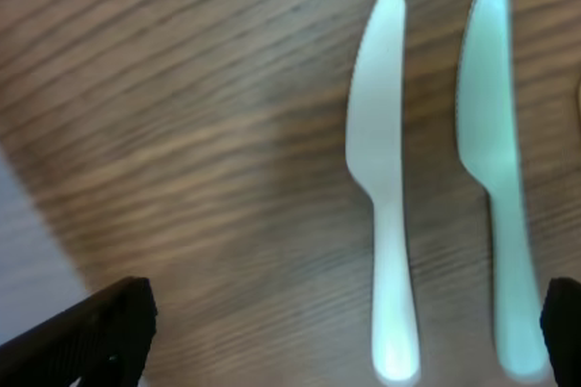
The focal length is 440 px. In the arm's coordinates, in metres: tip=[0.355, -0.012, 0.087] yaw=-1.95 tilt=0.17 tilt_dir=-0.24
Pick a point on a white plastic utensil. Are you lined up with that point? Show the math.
White plastic utensil: at (374, 127)
Going straight down, the gripper lands at: (347, 166)
Gap right in the picture ~ 0.010 m
Gap up in the picture ~ 0.017 m
Picture right, in the arm's axes = (cos(yaw), sin(yaw)) = (cos(-1.95), sin(-1.95)) = (-0.370, -0.929)
Picture up, in the arm's axes = (-sin(yaw), cos(yaw)) = (0.929, -0.370)
Move = gap right * picture right + gap up * picture up = 0.010 * (-0.370, -0.929) + 0.017 * (0.929, -0.370) = (0.012, -0.016) m
Goal = tip + move = (0.355, -0.012) + (0.012, -0.016) = (0.367, -0.028) m
Distance to move = sqrt(0.012**2 + (-0.016)**2) = 0.02000 m
Lined up (within 0.02 m)? 0.02000 >= 0.02, so no
